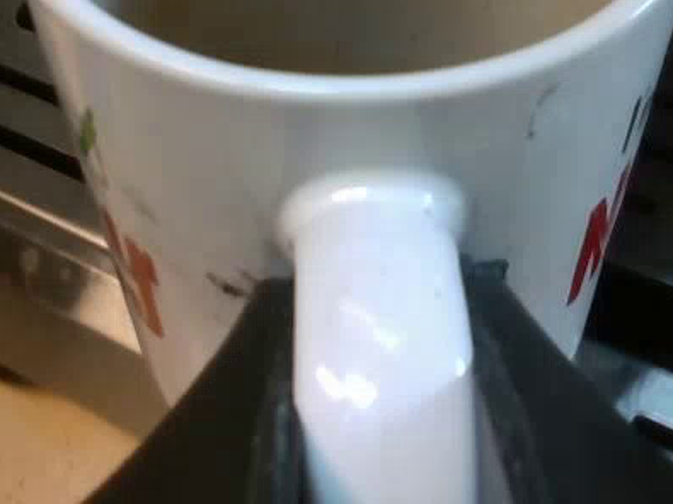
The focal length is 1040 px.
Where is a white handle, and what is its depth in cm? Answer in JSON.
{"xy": [384, 351], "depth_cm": 9.4}
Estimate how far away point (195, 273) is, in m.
0.128
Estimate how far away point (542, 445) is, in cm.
7.6
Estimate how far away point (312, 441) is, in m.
0.089
